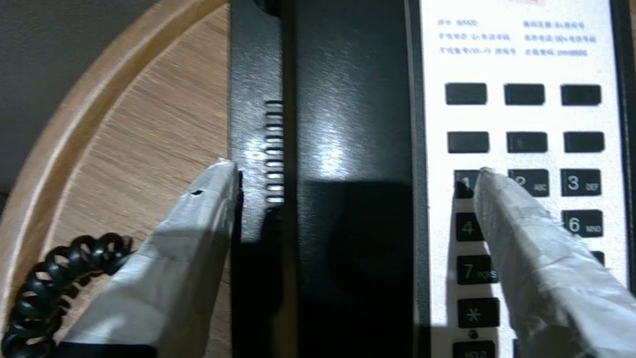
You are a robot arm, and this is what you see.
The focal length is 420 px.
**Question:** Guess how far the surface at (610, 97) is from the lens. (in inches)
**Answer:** 6.0 in

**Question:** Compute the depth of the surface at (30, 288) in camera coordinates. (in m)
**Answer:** 0.163 m

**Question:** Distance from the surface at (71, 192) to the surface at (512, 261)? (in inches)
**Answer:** 7.1 in

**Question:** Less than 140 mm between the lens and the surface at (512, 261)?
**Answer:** yes

